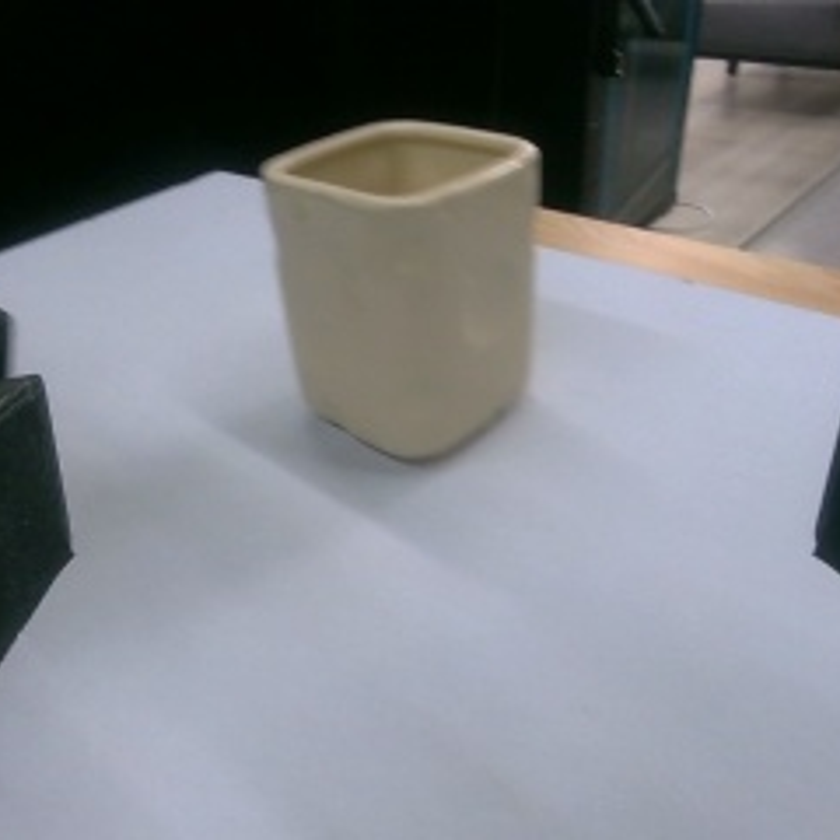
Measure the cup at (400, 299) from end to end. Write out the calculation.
Actual span ≈ 13.7 cm
Opposite edges: (400, 120), (400, 456)
Span in pixels = 456 - 120 = 336 px
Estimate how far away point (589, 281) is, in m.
0.421
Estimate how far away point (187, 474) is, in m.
0.310
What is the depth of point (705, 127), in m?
2.953
